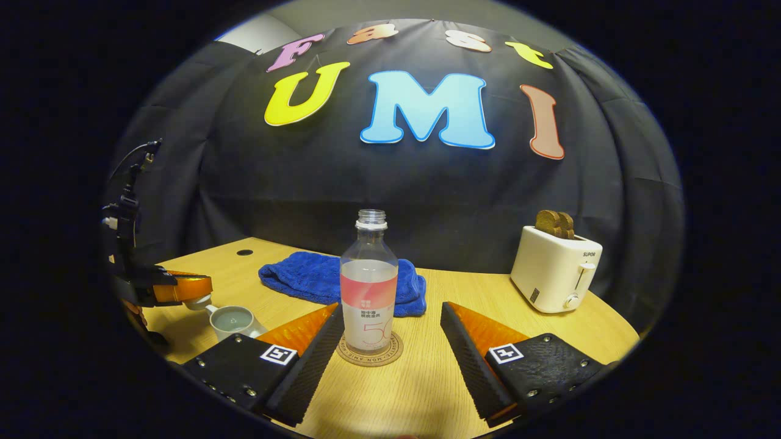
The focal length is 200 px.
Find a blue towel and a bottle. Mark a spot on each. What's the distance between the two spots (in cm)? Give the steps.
Blue towel: at (302, 276), depth: about 34.8 cm
Bottle: at (367, 263), depth: about 16.4 cm
Gap across the image: about 17.3 cm
Depth gap = 34.8 - 16.4 = 18.4 cm
Straight-line distance = sqrt(gap across the image^2 + depth gap^2) = sqrt(17.3^2 + 18.4^2) = 25.3 cm
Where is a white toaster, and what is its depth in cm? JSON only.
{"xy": [554, 267], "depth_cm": 22.8}
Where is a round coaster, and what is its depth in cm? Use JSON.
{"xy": [388, 355], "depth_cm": 18.8}
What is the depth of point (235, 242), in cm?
56.3
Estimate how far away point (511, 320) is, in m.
0.246
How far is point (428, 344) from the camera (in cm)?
21.3
